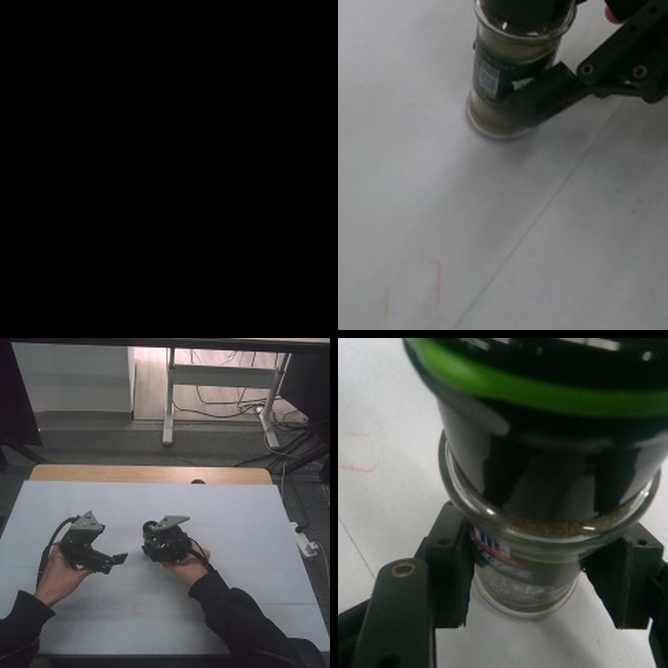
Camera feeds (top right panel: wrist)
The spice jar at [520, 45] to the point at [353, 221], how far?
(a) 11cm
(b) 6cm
(a)
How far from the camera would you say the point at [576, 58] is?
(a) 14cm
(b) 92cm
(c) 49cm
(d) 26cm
(d)
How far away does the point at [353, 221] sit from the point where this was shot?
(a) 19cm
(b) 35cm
(a)
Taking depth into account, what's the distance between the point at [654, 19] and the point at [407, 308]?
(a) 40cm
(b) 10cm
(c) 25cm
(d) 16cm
(d)
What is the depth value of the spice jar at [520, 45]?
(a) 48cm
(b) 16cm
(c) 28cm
(b)
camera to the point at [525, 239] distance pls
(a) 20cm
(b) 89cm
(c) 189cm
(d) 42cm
(a)
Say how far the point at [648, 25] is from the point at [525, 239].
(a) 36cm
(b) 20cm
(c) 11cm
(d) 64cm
(c)
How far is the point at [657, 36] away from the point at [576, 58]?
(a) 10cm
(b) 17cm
(a)
